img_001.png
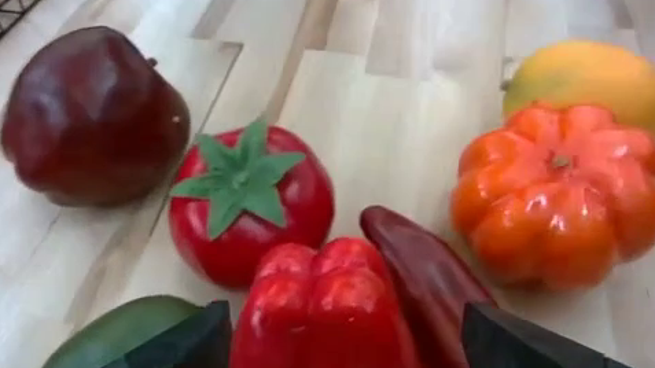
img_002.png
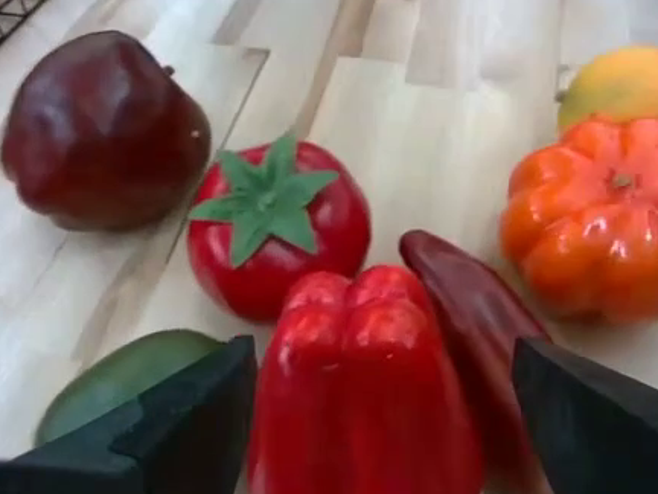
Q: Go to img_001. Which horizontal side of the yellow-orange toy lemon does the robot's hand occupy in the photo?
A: left
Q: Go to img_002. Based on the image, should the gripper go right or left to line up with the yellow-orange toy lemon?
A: right
